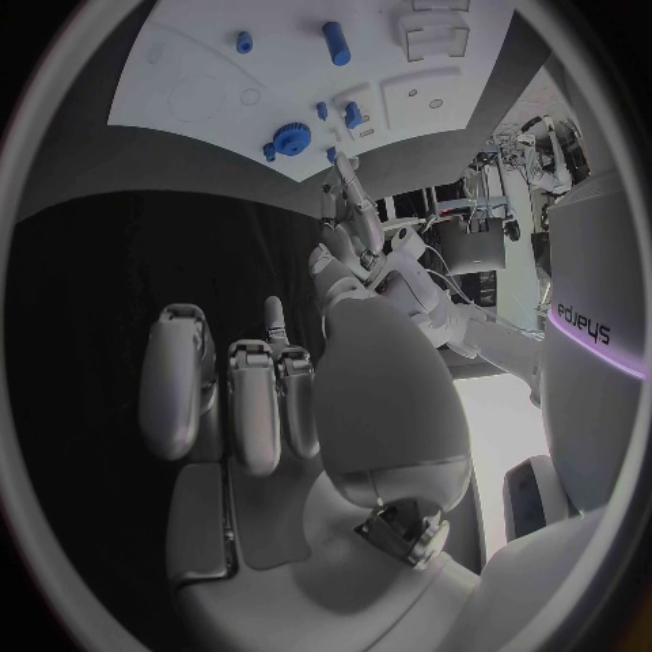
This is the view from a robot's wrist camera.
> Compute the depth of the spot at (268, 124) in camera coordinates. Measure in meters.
Its depth is about 0.191 meters.
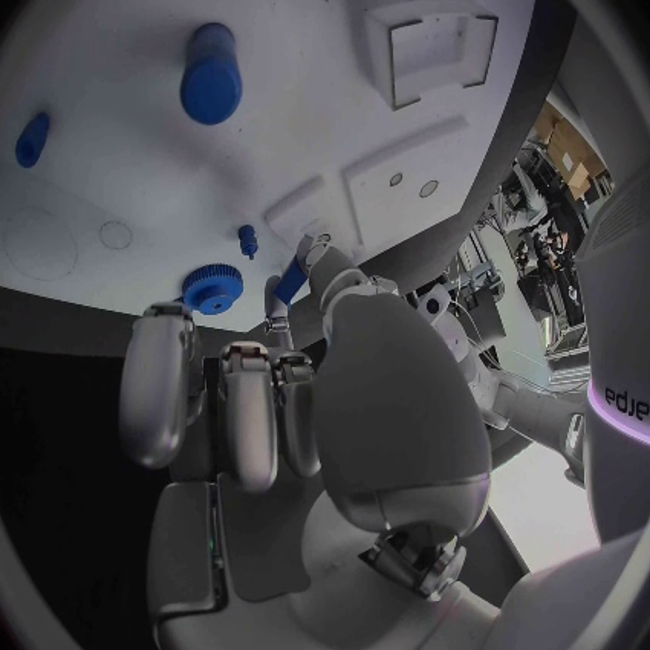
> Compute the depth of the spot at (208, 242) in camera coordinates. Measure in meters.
Its depth is about 0.143 meters.
